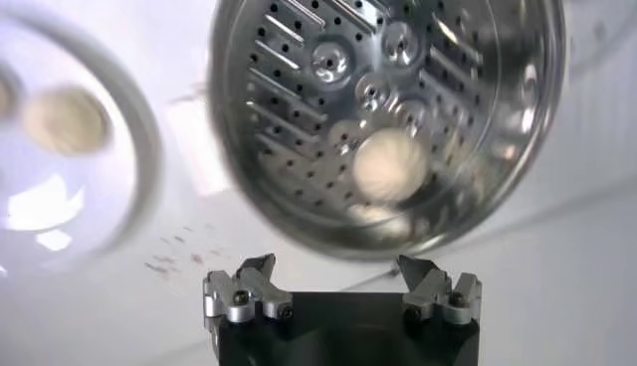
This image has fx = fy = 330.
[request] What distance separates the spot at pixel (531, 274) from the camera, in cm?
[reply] About 42.1 centimetres.
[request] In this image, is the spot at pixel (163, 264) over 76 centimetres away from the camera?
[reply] No.
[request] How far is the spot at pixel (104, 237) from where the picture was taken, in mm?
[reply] About 431 millimetres.
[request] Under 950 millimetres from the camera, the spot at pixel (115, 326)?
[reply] Yes.
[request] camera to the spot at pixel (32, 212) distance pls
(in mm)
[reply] About 402 millimetres.
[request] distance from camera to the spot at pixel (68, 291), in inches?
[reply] About 17.0 inches.
